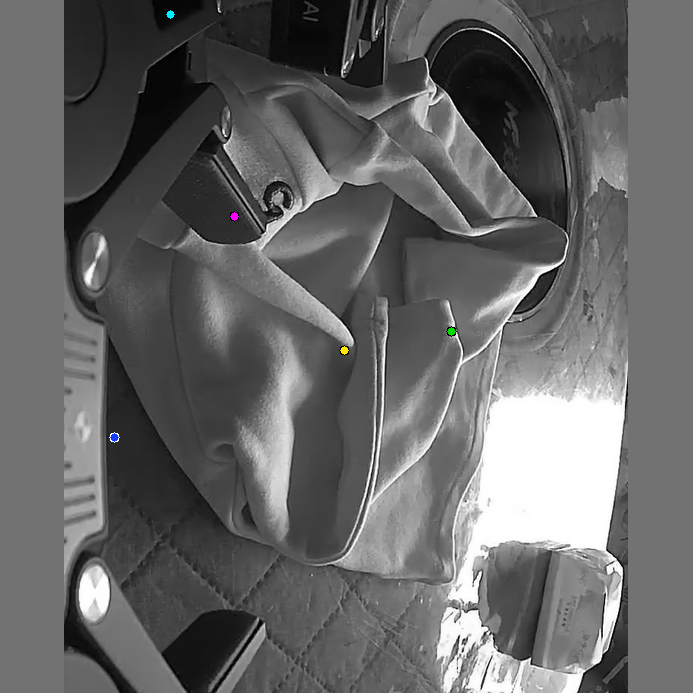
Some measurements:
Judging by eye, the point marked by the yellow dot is 25 centimetres from the camera.
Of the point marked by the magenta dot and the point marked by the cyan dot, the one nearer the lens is the point marked by the cyan dot.
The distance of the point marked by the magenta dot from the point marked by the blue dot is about 12 centimetres.
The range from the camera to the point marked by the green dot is 29 centimetres.
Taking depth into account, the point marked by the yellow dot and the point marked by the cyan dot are 19 centimetres apart.
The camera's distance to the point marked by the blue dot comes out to 20 centimetres.
